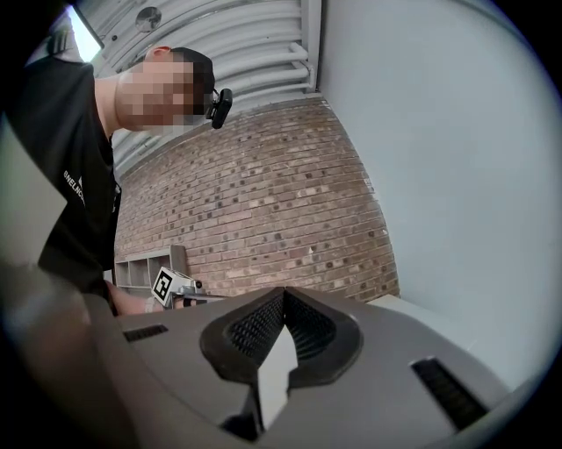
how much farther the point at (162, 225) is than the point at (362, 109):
253 mm
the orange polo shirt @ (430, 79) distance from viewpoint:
no orange polo shirt in this image
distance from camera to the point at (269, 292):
80 mm
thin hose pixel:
no thin hose visible
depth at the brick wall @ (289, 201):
818 mm
